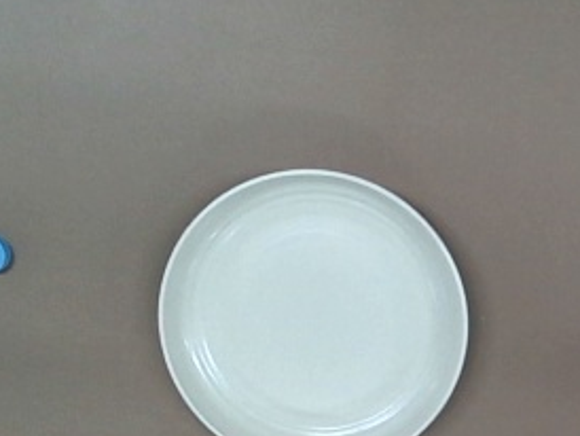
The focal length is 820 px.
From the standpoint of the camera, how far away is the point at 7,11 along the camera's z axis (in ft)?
1.860

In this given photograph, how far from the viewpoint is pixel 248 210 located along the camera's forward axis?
54.2 centimetres

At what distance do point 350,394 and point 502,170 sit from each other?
0.181 metres

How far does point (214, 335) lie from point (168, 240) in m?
0.070

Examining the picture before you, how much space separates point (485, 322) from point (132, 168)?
0.252 metres

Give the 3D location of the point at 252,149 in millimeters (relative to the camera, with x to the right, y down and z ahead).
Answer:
(-22, -43, 547)

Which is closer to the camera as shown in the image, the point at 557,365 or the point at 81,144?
the point at 557,365

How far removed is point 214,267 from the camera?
55.1 cm

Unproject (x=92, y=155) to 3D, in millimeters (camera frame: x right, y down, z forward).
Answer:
(-126, -38, 567)

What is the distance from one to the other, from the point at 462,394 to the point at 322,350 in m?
0.099

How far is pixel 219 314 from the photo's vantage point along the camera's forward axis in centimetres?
55.7

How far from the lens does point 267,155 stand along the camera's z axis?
0.546 m

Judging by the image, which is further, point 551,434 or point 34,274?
point 34,274

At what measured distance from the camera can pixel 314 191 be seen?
1.740 feet

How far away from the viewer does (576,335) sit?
1.703ft

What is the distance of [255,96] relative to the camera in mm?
544

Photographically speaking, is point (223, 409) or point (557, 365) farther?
point (223, 409)

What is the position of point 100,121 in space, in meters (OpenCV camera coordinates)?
(-0.119, -0.060, 0.564)

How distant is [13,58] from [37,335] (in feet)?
0.596

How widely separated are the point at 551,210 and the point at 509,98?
0.249ft

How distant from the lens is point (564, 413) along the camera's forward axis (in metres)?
0.525
